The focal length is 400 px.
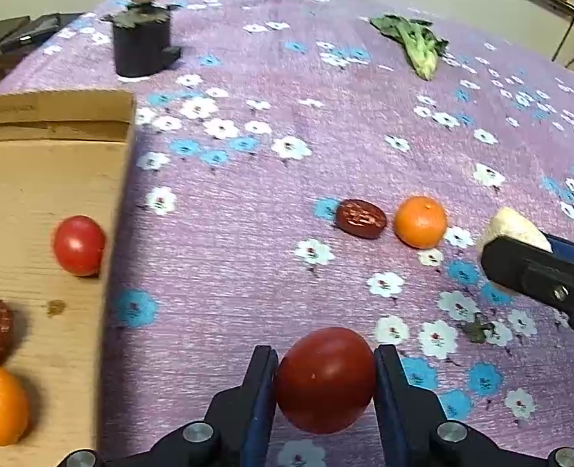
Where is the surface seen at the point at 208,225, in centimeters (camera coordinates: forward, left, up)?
(22.6, 4.5, 0.5)

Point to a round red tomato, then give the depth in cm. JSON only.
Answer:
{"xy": [325, 381], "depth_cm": 10.1}

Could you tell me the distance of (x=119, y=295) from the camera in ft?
0.616

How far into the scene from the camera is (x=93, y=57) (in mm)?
335

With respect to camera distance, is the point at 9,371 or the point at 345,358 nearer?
the point at 345,358

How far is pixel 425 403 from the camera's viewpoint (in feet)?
0.282

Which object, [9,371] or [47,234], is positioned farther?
[47,234]

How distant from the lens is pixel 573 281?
10.5 centimetres

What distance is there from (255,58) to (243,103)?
3.76 inches

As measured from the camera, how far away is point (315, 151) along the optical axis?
0.934 feet

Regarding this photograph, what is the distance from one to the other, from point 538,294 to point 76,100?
28.1 centimetres

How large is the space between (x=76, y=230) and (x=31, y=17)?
5.200 feet

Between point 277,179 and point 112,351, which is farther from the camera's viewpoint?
point 277,179

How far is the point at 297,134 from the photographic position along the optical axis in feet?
0.963

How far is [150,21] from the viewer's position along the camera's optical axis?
0.974 ft

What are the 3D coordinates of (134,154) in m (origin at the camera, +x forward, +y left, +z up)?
(0.257, 0.106, 0.055)

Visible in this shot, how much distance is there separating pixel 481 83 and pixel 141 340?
0.486 metres

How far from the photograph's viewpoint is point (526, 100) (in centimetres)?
44.8

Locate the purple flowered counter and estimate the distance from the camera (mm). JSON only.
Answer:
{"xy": [278, 102], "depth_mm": 322}
